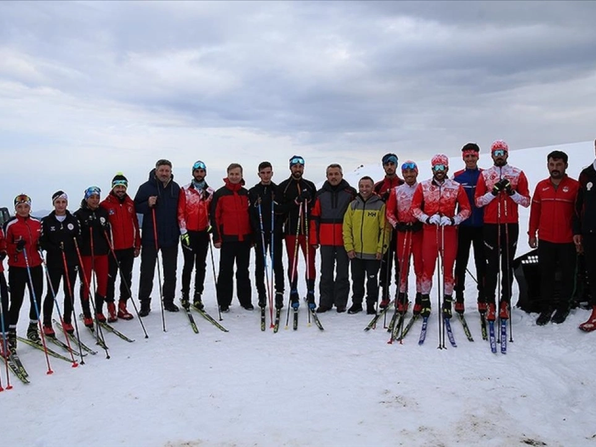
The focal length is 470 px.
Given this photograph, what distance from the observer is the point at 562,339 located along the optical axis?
17.4 ft

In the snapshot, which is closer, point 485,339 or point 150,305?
point 485,339

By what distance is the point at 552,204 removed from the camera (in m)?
5.70

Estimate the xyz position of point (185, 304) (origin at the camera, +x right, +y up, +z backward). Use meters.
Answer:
(-1.72, -1.24, -7.23)

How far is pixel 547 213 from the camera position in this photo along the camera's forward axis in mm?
5741

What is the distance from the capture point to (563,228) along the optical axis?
5.62 meters

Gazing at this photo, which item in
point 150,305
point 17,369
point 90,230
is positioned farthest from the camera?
point 150,305

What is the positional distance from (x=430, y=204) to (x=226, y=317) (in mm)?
3338

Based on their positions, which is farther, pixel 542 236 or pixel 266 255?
pixel 266 255

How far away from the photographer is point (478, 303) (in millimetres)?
6235

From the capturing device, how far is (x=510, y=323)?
5.53 meters

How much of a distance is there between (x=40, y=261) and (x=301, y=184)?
3.65m

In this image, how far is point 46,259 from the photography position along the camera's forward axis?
6119mm

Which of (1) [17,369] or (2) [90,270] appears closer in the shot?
(1) [17,369]

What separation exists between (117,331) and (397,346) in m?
3.82

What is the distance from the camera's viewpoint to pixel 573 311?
19.0 ft

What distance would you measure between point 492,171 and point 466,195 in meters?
0.42

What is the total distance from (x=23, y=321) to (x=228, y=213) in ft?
13.9

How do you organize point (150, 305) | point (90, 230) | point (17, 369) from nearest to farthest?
point (17, 369) < point (90, 230) < point (150, 305)

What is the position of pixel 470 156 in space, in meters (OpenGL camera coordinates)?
(2.25, 0.88, -6.20)

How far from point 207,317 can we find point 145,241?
1443mm

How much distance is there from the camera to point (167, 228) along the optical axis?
6931 mm

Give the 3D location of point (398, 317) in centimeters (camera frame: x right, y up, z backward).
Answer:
(138, -129, -654)
